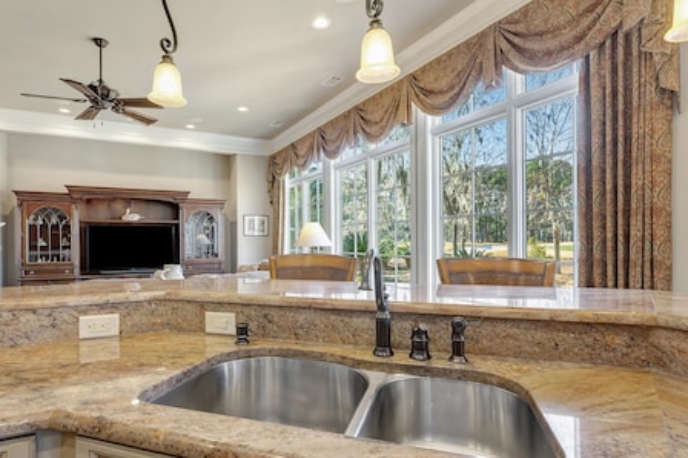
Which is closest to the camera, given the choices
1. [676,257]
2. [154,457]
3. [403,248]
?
[154,457]

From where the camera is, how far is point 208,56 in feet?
12.1

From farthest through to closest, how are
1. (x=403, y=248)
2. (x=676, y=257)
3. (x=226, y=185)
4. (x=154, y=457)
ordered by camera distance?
1. (x=226, y=185)
2. (x=403, y=248)
3. (x=676, y=257)
4. (x=154, y=457)

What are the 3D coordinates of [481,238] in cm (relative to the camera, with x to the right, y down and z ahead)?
(111, 9, 335)

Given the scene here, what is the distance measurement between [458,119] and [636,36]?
1494 mm

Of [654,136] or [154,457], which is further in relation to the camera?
[654,136]

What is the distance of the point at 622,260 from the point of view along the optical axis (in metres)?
2.23

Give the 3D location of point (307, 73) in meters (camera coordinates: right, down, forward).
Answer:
(-0.39, -1.61, 4.17)

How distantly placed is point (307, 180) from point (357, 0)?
3.41m

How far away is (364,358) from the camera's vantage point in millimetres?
1112

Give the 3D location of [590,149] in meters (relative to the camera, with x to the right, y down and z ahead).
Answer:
(1.41, -0.45, 2.42)

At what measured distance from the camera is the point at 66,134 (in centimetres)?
535

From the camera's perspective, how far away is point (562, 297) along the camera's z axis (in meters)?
1.35

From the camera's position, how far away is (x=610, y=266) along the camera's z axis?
89.6 inches

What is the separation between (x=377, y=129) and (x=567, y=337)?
336cm

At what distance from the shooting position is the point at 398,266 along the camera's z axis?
4.26 m

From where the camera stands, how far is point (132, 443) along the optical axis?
2.25 ft

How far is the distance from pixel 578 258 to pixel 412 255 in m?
1.60

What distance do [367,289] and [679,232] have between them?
167 centimetres

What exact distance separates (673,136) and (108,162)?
250 inches

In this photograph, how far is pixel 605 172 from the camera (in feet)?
7.58

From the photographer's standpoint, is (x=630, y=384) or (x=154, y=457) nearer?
(x=154, y=457)

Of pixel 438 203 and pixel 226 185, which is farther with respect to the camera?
pixel 226 185
